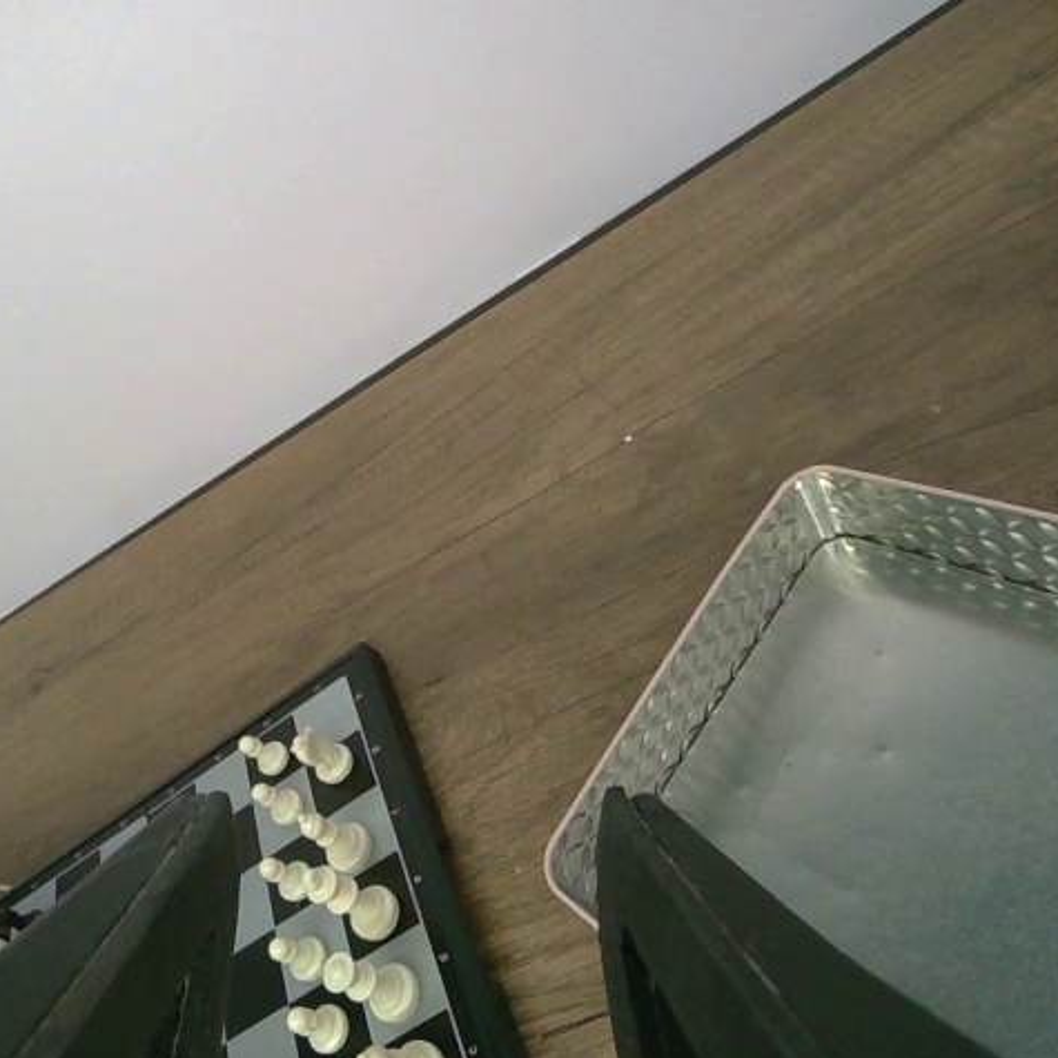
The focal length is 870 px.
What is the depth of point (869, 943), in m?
0.254
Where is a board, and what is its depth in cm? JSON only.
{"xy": [348, 702], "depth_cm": 40.7}
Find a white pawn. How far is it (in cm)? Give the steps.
Pixel: (324, 1025)
Edges: (290, 1029), (348, 1029)
Apparent span = 348 - 290 = 58 px
Physical span ≈ 2.1 cm
Depth = focal length * physical span / apparent span = 870 * 2.1 / 58 = 31.5 cm
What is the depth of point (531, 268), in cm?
58.5
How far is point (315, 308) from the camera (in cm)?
57.9
